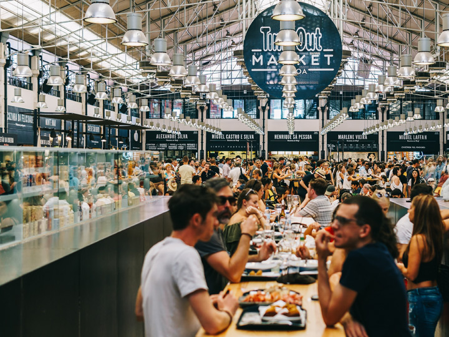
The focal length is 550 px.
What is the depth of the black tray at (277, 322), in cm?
270.9
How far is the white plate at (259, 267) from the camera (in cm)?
392.0
